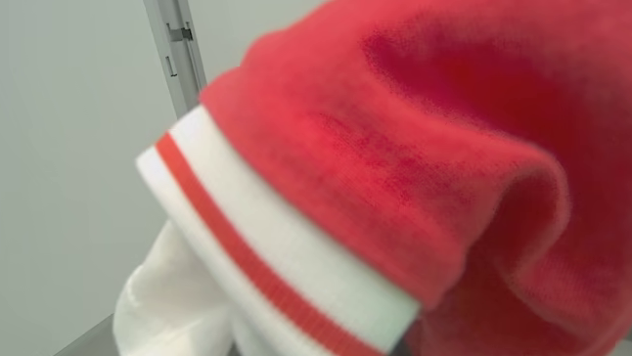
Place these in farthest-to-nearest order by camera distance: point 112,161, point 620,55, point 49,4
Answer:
point 112,161 → point 49,4 → point 620,55

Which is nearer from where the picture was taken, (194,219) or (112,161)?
(194,219)

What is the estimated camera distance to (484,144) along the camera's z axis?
7.0 centimetres

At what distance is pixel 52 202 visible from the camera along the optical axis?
73.2cm

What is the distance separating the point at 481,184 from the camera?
0.225 ft

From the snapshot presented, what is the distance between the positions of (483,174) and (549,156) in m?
0.014

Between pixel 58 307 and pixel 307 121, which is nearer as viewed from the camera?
pixel 307 121

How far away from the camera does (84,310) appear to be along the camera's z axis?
79.8cm

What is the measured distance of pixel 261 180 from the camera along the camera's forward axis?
0.072 m

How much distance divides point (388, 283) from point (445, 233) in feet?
0.036

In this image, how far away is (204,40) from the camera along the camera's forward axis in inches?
37.27

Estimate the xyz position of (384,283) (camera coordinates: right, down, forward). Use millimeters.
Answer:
(10, 15, 69)

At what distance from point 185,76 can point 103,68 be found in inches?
7.21

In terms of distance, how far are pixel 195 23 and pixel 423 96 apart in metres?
0.943

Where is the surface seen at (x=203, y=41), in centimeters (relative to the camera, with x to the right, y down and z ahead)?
(-21.5, -26.0, 94.6)

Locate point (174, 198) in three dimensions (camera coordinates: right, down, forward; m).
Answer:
(-0.023, 0.003, 0.077)

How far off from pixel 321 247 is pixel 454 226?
20 millimetres

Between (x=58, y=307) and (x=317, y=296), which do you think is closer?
(x=317, y=296)

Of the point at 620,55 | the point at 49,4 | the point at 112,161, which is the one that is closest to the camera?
the point at 620,55

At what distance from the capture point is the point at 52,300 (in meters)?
0.749

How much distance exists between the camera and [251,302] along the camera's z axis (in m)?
0.070

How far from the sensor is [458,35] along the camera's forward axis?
6.9cm

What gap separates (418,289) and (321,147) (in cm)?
2.5
